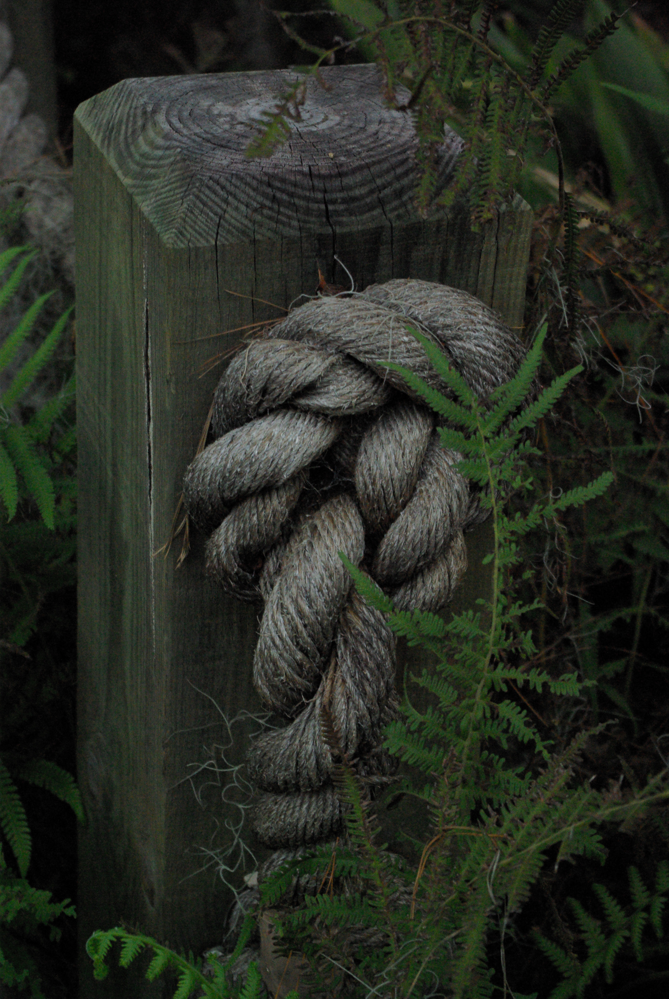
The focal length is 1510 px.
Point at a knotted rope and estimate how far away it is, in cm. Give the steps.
Location: (332, 500)
Endpoints: (284, 847), (376, 288)
Apparent size = sqrt((376 - 284)^2 + (847 - 288)^2) = 567 px
True size: about 27.1 cm
Depth = focal length * true size / apparent size = 1510 * 27.1 / 567 = 72.2 cm
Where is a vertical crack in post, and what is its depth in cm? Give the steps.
Location: (150, 443)
Endpoints: (144, 282), (153, 659)
Apparent size = sqrt((153 - 144)^2 + (659 - 282)^2) = 377 px
True size: about 19.6 cm
Depth = focal length * true size / apparent size = 1510 * 19.6 / 377 = 78.5 cm
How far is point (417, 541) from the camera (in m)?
0.710
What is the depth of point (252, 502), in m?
0.726
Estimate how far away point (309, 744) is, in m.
0.716
